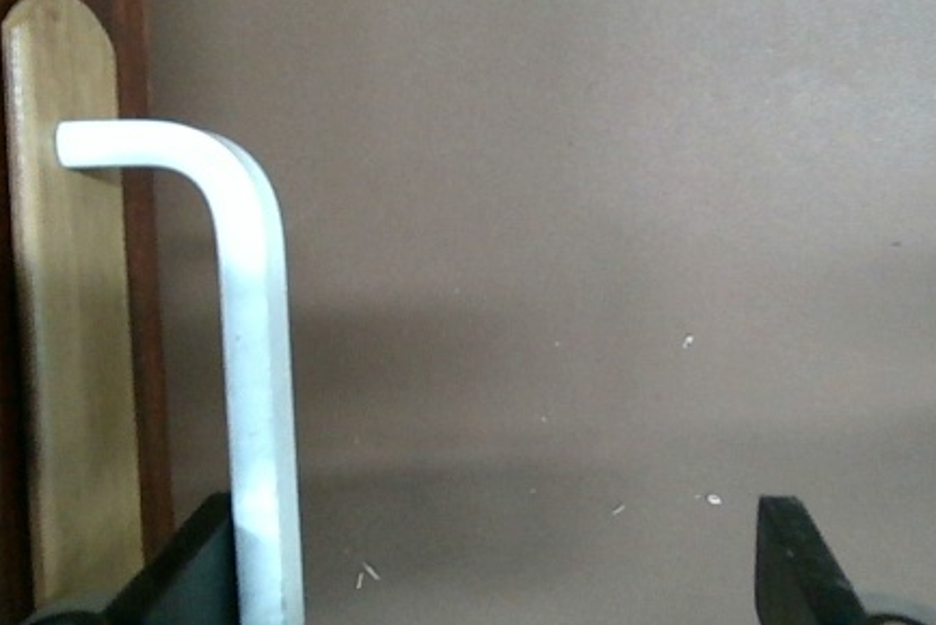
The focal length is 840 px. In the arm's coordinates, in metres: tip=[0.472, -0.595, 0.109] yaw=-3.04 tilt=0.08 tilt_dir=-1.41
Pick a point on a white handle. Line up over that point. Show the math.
White handle: pixel (253, 411)
Going straight down, the gripper lands at: (534, 405)
Gap right in the image ≈ -0.038 m
Gap up in the image ≈ 0.034 m
Image right, in the arm's axes = (cos(yaw), sin(yaw)) = (cos(-3.04), sin(-3.04)) = (-0.995, -0.101)
Image up, in the arm's axes = (-sin(yaw), cos(yaw)) = (0.101, -0.995)
Move = gap right * image right + gap up * image up = -0.038 * (-0.995, -0.101) + 0.034 * (0.101, -0.995) = (0.041, -0.030) m
Target = tip + move = (0.472, -0.595) + (0.041, -0.030) = (0.513, -0.625) m
Length of the move = sqrt(0.041^2 + (-0.030)^2) = 0.051 m
Lined up to begin with (within 0.02 m)? 0.051 >= 0.02, so no
